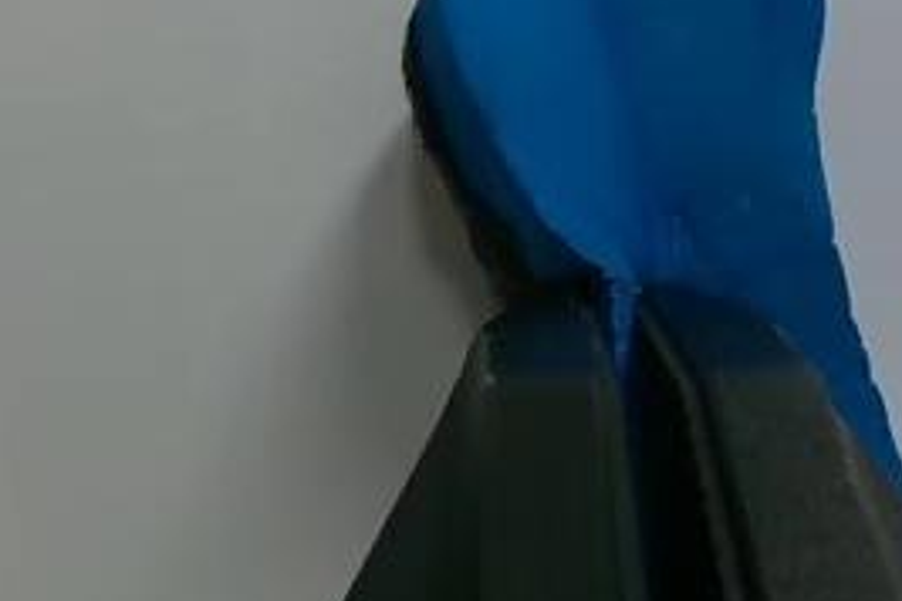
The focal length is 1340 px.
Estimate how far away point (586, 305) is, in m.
0.096
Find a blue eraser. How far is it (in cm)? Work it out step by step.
Position in the image: (619, 86)
Opposite edges: (476, 242), (822, 182)
Apparent size = sqrt((822 - 476)**2 + (242 - 182)**2) = 351 px
Real size ~ 2.8 cm
Distance from the camera = focal length * real size / apparent size = 1340 * 2.8 / 351 = 10.7 cm
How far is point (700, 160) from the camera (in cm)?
10.7
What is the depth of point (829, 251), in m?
0.104
